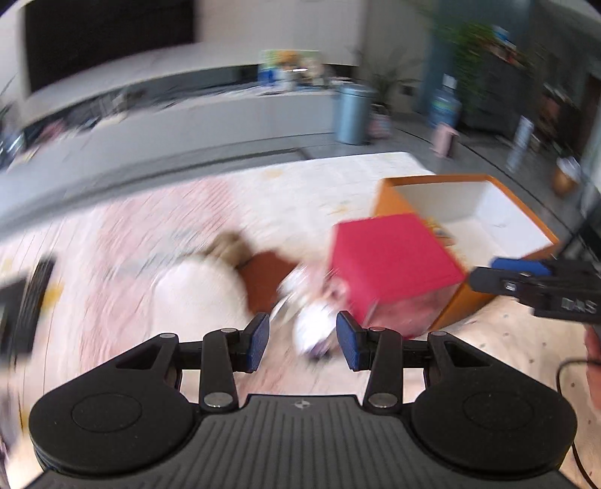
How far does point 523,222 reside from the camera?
408 millimetres

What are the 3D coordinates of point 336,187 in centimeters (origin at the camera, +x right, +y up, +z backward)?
(7.2, 13.1, -55.3)

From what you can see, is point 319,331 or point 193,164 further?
point 193,164

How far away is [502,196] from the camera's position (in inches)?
17.60

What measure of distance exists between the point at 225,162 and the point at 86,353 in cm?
138.8

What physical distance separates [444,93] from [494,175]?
0.916 metres

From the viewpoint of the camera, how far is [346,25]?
149.8cm

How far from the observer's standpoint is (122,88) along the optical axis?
50.43 inches

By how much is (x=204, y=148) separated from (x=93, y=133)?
2.425 ft

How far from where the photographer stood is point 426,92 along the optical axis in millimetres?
2074

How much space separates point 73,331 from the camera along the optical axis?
0.910 feet

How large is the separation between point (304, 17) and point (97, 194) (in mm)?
1723

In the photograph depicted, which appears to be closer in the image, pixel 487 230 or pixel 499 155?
pixel 487 230

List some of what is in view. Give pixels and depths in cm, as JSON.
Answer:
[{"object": "orange box", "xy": [432, 179], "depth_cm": 42.4}]

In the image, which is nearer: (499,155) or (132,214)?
(132,214)

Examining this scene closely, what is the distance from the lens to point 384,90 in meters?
1.779

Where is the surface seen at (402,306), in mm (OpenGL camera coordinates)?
(91, -49, -235)

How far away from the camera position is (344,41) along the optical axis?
1588 mm
